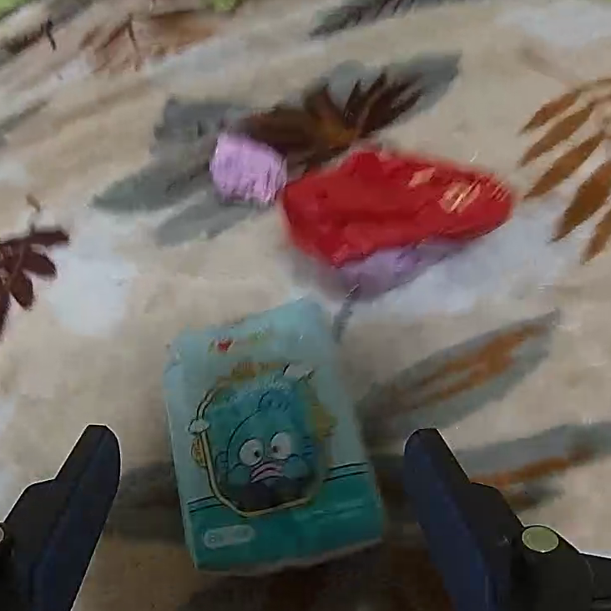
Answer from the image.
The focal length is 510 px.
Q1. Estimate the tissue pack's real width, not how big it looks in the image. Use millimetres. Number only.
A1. 49

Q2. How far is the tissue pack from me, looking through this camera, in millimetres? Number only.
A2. 122

